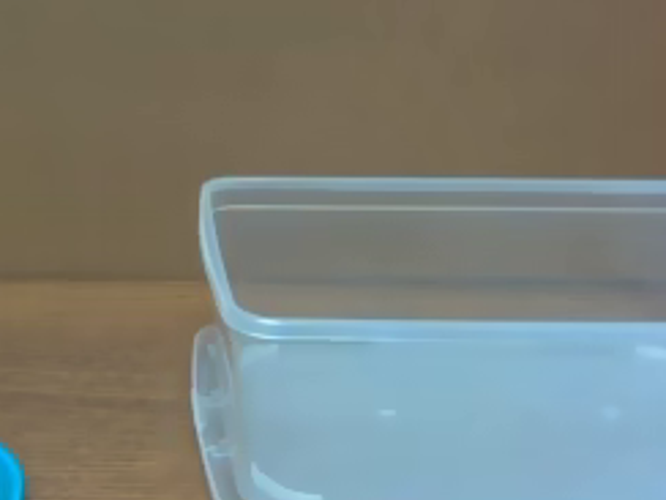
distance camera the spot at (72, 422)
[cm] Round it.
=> About 45cm from the camera.
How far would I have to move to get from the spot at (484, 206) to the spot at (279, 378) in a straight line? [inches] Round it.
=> About 8in, straight-line.
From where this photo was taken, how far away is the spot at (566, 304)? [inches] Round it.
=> The depth is 22in.
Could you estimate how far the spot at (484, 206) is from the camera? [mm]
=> Depth: 528mm.
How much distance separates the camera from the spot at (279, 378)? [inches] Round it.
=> Roughly 14in.
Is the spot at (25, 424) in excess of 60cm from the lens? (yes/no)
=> no
